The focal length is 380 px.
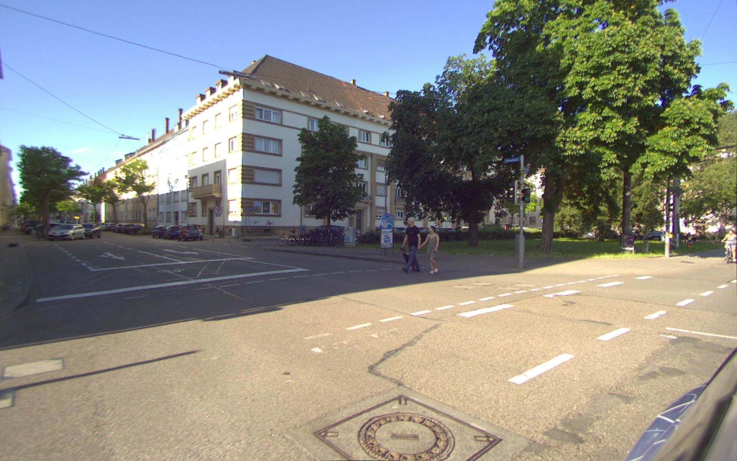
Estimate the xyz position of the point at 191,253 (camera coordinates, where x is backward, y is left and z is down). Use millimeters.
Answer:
(-18838, 8487, 1295)

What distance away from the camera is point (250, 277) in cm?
1084

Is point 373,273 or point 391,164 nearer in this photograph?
point 373,273

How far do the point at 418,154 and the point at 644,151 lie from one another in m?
11.2

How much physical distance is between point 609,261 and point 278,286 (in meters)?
13.4

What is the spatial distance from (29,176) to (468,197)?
48.4 m

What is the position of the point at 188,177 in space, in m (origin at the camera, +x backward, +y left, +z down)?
(-49.23, 22.62, -6.04)

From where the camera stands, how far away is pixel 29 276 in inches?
479

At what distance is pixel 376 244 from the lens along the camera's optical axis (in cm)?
2328

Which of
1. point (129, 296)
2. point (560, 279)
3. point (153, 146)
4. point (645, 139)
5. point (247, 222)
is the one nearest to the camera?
point (129, 296)

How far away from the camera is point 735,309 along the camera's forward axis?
6.99 meters

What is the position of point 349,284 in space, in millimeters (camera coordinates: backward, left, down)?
(-9520, 362, 1401)

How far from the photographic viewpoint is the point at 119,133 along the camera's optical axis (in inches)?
1337

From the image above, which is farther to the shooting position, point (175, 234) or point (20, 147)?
point (20, 147)

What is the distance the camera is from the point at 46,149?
4199 cm

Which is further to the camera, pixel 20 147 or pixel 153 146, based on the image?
pixel 153 146

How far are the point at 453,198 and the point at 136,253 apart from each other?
63.6ft

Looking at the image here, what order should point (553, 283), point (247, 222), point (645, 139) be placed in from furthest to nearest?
point (247, 222), point (645, 139), point (553, 283)

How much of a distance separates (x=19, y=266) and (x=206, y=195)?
2915cm

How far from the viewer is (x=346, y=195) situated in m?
27.9

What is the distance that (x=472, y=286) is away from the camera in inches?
369

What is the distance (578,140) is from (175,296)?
15538mm

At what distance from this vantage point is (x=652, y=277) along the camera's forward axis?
11.6m
